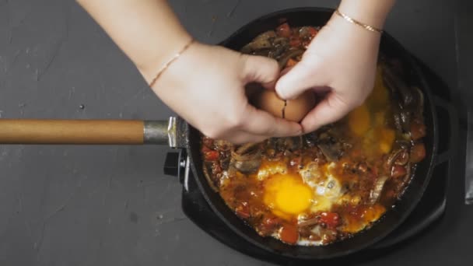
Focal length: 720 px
What's the camera depth reading for the brown egg, in centimeters? Number only.

66.1

What's the camera depth reading for the sliced mushroom at (x=377, y=189), in centimeters? Number only.

77.5

What's the camera depth reading for the gold bracelet at (x=170, y=62), in centimeters? Number only.

62.2

What's the camera depth reading for the cast iron skillet at (x=390, y=215), in centimeters? Number only.

78.3

What's the camera depth reading for the spot at (x=300, y=156), in centimeters? Number only.

78.0

